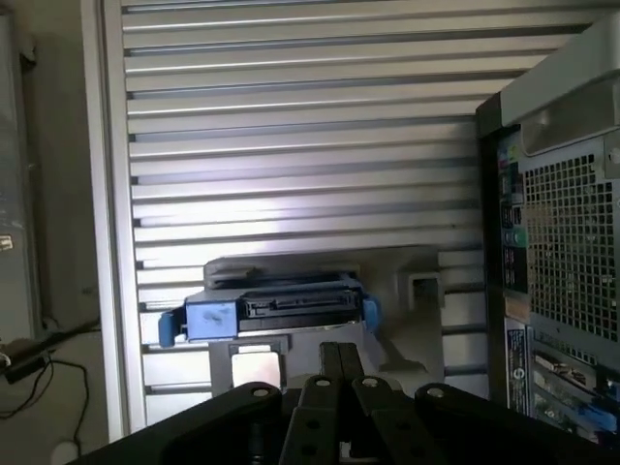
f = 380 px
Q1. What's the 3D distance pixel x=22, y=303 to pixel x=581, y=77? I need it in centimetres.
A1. 130.2

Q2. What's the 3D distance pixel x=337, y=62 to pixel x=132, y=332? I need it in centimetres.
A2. 31.9

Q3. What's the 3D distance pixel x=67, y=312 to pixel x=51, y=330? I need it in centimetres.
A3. 6.9

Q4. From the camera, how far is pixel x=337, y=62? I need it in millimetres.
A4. 354

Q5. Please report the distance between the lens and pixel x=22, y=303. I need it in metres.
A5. 1.053

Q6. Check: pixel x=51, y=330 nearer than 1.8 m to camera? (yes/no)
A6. Yes.

